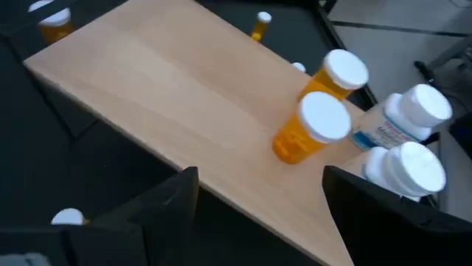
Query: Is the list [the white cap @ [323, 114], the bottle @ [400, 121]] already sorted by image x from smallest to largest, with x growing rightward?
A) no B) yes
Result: B
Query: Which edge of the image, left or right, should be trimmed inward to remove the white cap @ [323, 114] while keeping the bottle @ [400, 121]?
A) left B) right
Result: A
